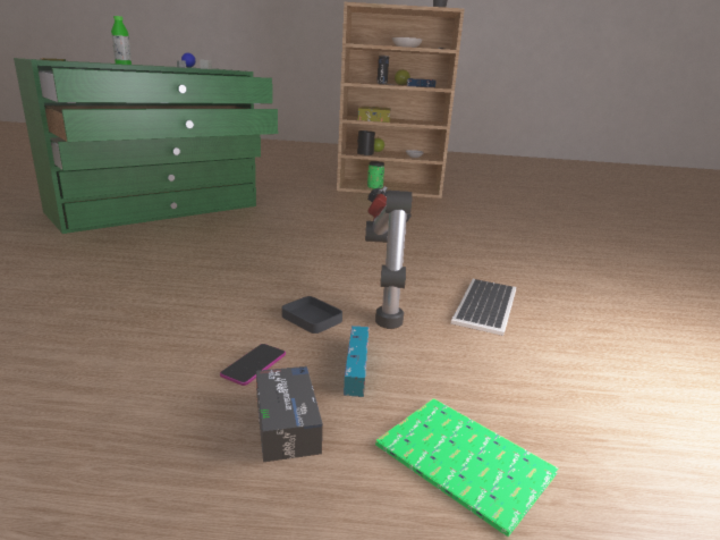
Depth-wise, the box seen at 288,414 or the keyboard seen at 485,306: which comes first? the box
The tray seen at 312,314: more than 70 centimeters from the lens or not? yes
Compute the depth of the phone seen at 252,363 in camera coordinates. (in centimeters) 100.8 centimeters
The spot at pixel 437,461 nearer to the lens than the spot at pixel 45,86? yes
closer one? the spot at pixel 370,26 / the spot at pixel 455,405 the spot at pixel 455,405
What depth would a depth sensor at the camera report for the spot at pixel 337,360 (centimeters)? 105.2 centimeters
